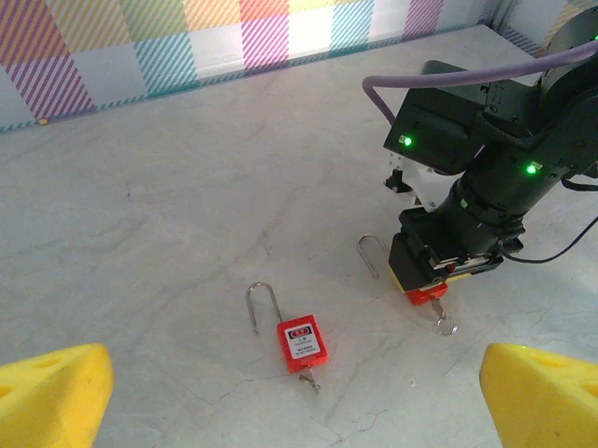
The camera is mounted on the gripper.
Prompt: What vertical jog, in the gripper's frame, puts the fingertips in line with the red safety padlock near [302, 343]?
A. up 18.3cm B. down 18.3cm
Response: B

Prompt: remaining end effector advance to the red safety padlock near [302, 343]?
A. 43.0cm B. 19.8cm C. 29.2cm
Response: B

